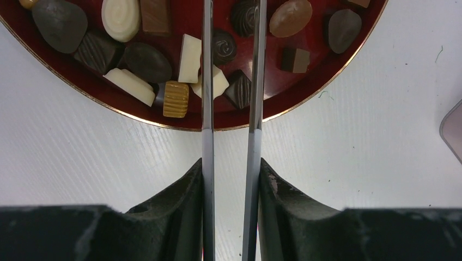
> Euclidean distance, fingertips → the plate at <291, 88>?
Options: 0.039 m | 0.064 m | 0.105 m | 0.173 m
0.105 m
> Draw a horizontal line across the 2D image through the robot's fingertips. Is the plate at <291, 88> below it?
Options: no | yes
no
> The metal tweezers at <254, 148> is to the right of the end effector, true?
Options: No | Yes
Yes
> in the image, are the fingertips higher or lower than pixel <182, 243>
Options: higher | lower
higher
